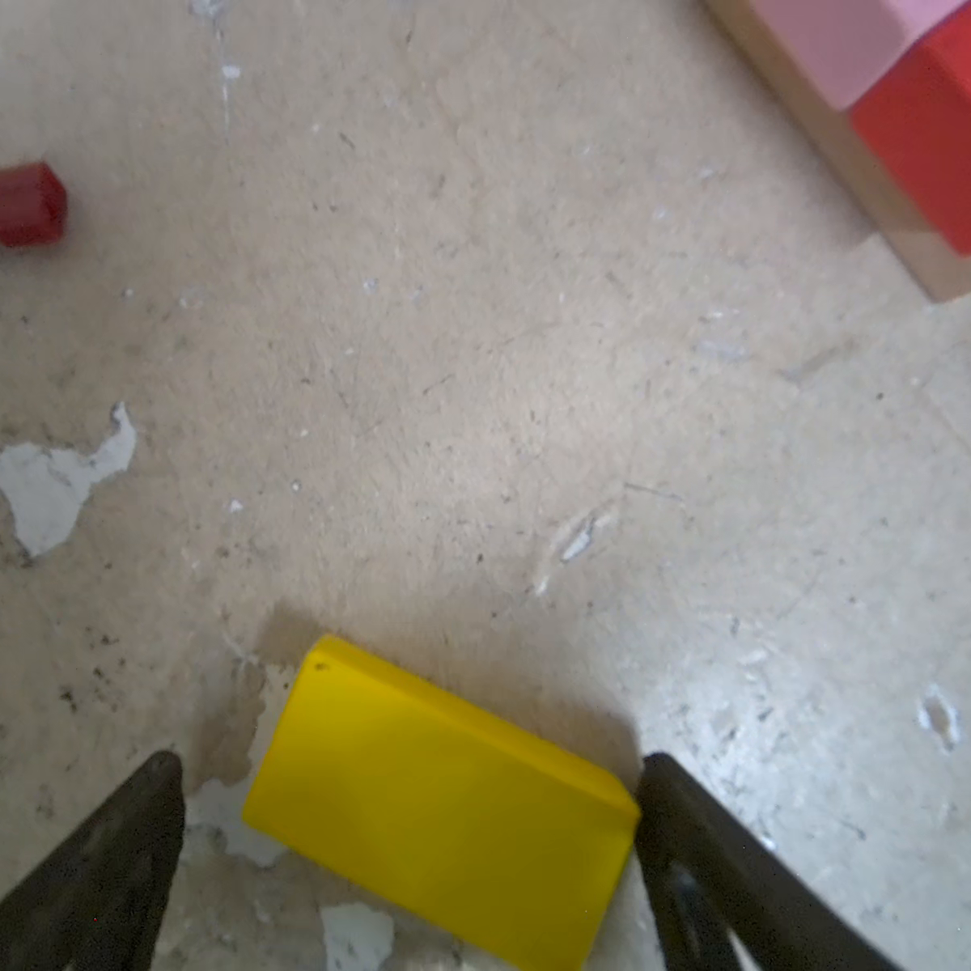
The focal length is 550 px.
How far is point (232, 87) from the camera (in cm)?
11.1
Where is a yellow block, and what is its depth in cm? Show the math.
Location: (409, 790)
Edge pixels: (276, 728), (611, 894)
Size in the image = √((611 - 276)² + (894 - 728)²) = 374 px
Physical size ≈ 5.7 cm
Depth = focal length × physical size / size in the image = 550 × 5.7 / 374 = 8.4 cm
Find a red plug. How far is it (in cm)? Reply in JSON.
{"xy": [27, 197], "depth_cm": 10.2}
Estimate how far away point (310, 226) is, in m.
0.108
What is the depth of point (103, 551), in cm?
10.5
